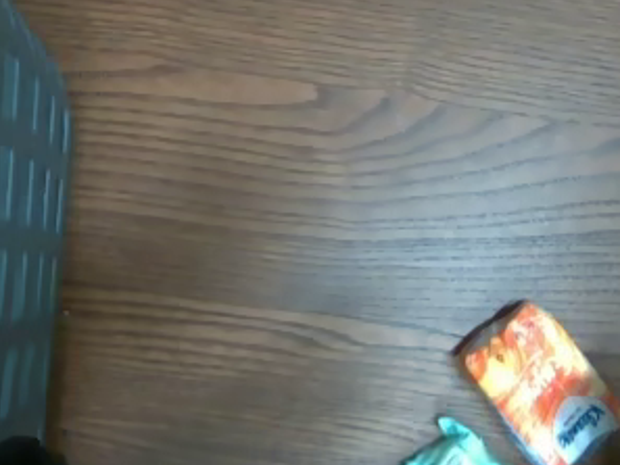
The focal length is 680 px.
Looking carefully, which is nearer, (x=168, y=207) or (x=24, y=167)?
(x=24, y=167)

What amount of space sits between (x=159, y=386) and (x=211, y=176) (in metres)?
0.11

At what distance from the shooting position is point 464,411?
0.35 metres

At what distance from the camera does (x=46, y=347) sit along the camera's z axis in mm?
328

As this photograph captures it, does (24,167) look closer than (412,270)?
Yes

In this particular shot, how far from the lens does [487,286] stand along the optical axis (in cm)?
36.0

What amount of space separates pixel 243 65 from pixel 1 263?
0.565 feet

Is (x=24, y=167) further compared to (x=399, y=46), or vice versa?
(x=399, y=46)

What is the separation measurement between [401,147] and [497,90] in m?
0.06

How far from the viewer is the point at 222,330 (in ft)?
1.18

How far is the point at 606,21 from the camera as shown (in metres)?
0.37

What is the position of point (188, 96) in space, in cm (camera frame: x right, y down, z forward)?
(-6.3, -7.2, 37.1)

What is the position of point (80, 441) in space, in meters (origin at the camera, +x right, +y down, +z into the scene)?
(-0.116, 0.107, 0.358)

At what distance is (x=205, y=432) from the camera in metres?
0.36

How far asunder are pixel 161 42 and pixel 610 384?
1.002 feet

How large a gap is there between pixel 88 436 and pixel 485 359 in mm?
205

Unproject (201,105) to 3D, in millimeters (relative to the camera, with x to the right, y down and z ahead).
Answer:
(-57, -68, 370)

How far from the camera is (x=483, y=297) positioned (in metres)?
0.36

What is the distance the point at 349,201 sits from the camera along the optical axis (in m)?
0.36

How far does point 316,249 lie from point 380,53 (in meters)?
0.11

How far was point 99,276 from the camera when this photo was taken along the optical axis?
1.194ft
